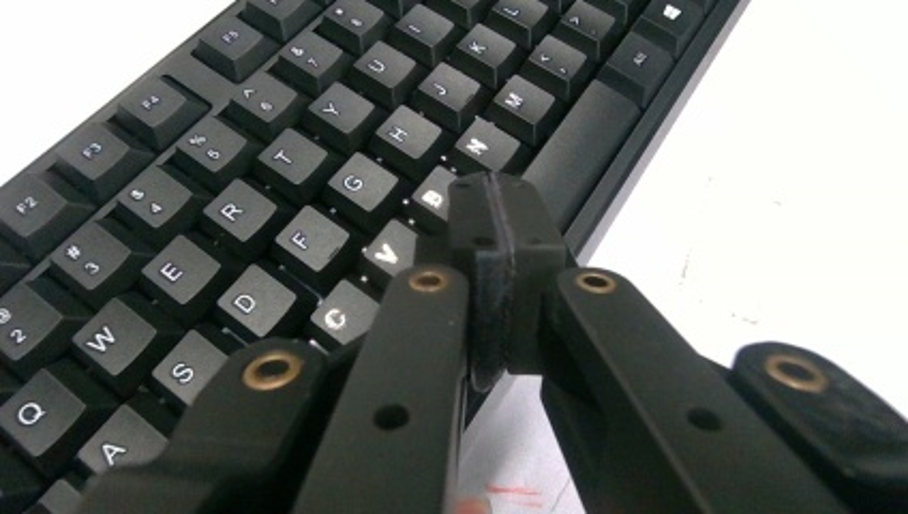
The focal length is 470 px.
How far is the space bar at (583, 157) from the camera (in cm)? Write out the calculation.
Real size ≈ 1.7 cm
Edge pixels: (551, 135), (603, 170)
Size in pixels = √((603 - 551)² + (170 - 135)²) = 63 px
Distance = focal length × real size / size in pixels = 470 × 1.7 / 63 = 12.7 cm
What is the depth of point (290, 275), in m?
0.111
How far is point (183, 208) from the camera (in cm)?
11.2
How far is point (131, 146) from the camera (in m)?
0.118
